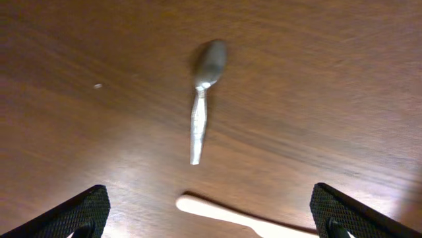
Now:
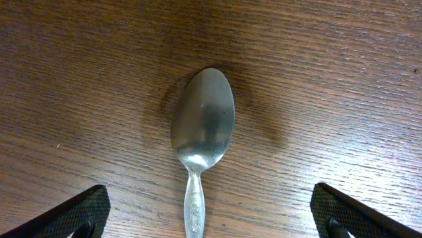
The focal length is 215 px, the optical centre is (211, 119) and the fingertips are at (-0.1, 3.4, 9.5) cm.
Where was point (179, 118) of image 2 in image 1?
[198, 65]
